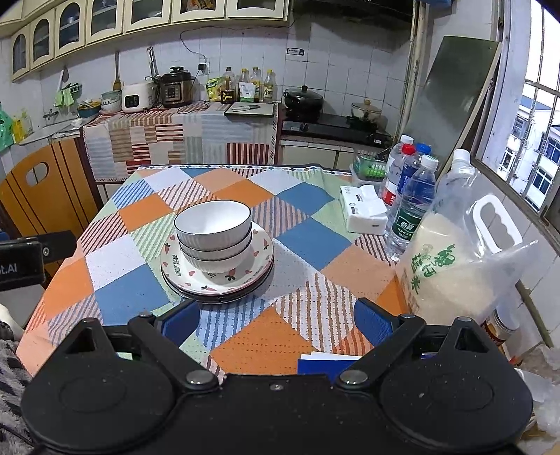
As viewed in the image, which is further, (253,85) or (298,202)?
(253,85)

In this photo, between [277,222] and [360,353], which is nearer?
[360,353]

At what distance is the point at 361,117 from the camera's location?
1.469 m

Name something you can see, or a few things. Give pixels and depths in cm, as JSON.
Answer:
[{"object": "bowls", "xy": [214, 235], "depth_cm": 35.0}, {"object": "tissue pack", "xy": [363, 210], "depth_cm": 56.3}]

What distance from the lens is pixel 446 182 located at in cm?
36.3

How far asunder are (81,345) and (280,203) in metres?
0.613

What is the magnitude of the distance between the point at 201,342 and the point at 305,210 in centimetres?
40.6

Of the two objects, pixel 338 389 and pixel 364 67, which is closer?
pixel 338 389

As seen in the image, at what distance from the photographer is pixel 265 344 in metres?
0.368

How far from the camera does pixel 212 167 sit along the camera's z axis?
79.9 centimetres

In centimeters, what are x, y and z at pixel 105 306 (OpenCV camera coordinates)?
(-30.4, 10.9, 38.6)

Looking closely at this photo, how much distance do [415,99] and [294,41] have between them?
89.6cm

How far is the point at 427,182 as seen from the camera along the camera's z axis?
41.0cm

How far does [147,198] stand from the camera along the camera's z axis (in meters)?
0.653

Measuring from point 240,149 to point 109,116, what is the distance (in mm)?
1019

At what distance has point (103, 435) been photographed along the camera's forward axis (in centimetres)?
3.2

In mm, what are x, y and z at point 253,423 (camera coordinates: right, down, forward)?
(-5, 36, 44)

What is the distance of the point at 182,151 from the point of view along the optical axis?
1462mm
